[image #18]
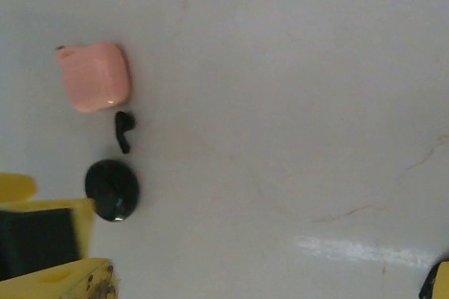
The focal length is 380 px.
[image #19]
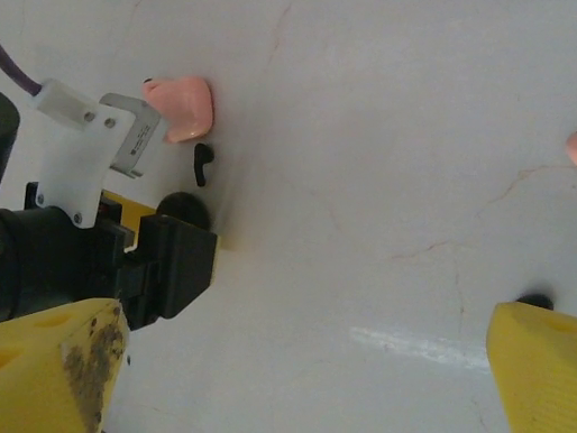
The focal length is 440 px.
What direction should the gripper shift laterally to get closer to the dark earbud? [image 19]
Left
